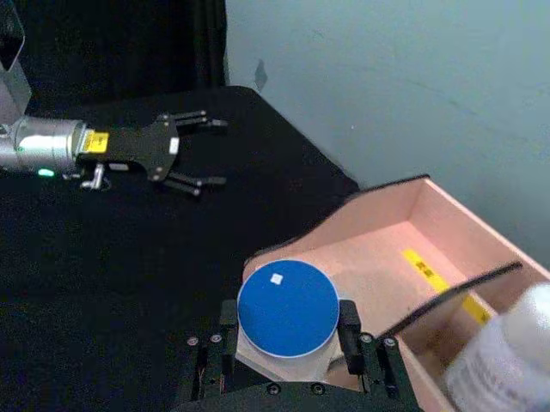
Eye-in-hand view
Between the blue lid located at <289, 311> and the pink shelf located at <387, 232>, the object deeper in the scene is the pink shelf.
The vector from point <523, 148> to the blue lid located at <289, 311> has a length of 286 mm.
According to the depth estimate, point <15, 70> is 272 mm from the camera.
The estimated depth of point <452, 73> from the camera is 348 mm.
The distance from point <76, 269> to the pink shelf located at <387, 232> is 352 mm.
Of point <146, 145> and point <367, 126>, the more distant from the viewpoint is point <367, 126>.
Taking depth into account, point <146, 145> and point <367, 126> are 309 mm apart.
